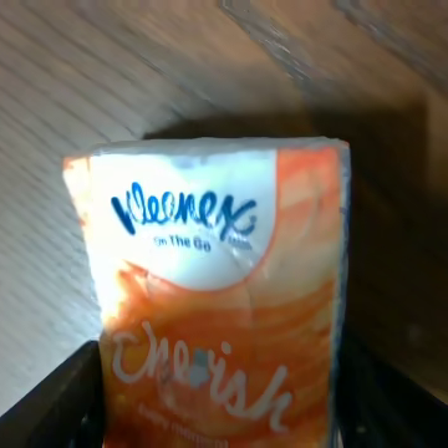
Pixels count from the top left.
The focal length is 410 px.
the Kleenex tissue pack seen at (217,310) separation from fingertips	1.3 in
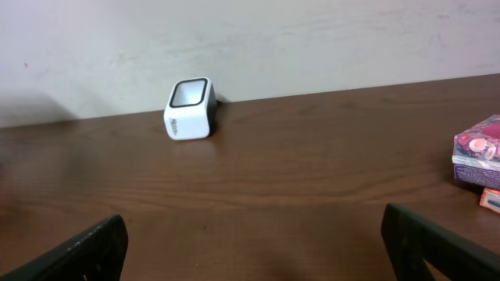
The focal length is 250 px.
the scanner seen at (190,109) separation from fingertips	15.4 in
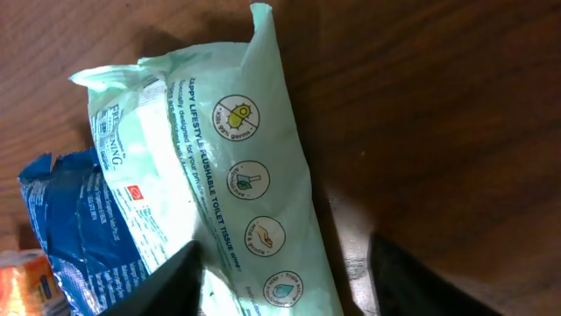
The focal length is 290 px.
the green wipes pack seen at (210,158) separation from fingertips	1.6 in
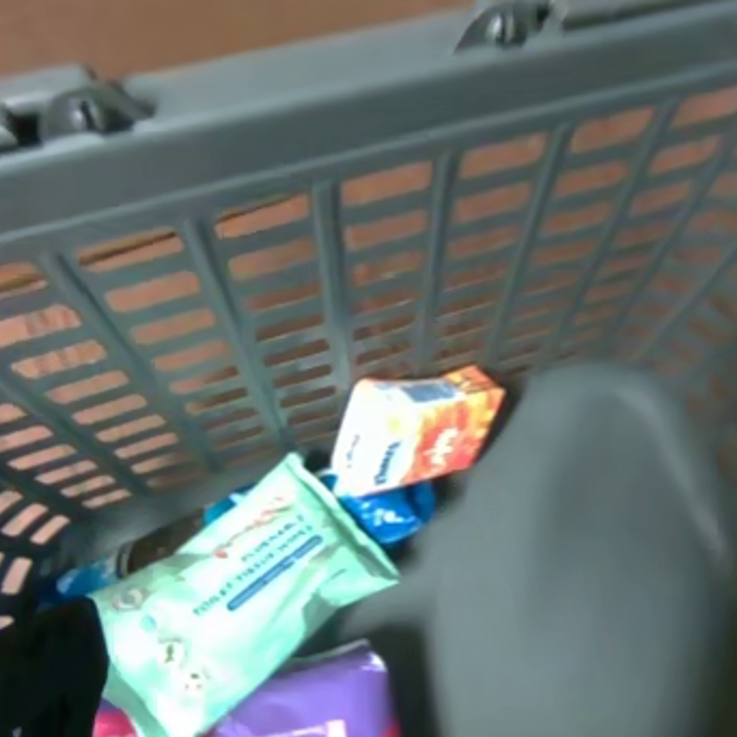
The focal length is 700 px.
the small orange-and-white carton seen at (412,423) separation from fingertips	8.7 in
